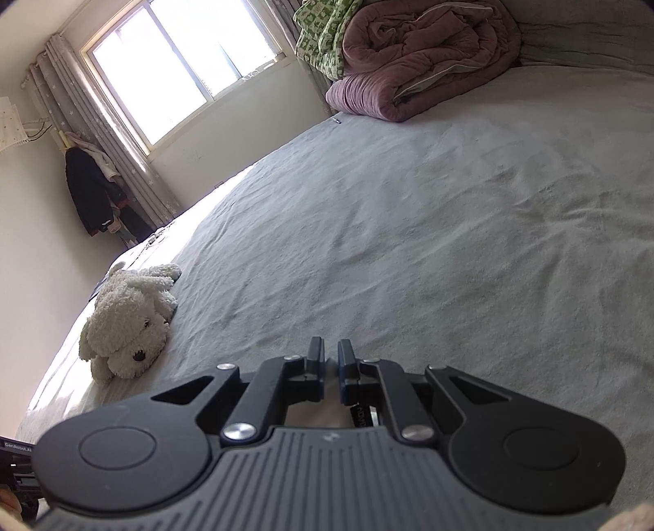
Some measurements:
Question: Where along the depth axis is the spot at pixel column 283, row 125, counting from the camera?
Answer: 2128 mm

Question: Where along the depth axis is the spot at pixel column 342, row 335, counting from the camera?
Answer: 234 mm

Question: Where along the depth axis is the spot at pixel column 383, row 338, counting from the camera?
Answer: 212 mm

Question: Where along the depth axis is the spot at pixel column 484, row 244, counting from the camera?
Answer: 223 mm

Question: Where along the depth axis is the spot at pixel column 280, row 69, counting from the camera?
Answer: 1895 mm

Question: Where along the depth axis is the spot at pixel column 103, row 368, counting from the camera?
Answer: 380 mm

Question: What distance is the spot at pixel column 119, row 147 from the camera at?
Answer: 1860 mm

